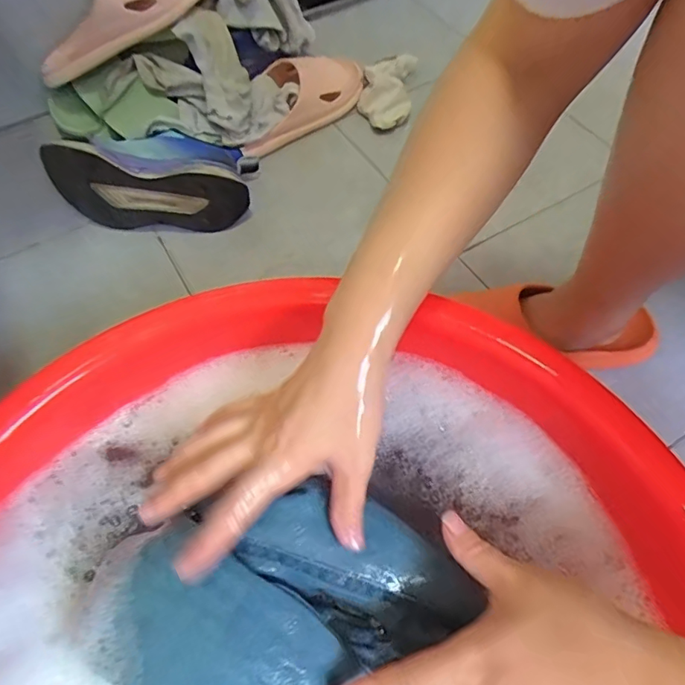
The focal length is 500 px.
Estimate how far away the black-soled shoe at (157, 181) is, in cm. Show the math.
Edge pixels: (49, 177), (246, 183)
Real size across the line of sight: about 24.4 cm
Apparent size = sqrt((246 - 49)^2 + (183 - 177)^2) = 197 px
Distance = focal length * real size / apparent size = 500 * 24.4 / 197 = 61.9 cm
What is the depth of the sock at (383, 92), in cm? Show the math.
Edge pixels: (387, 58), (387, 130)
Real size across the line of sight: about 10.7 cm
Apparent size = 130 - 58 = 72 px
Distance = focal length * real size / apparent size = 500 * 10.7 / 72 = 74.3 cm
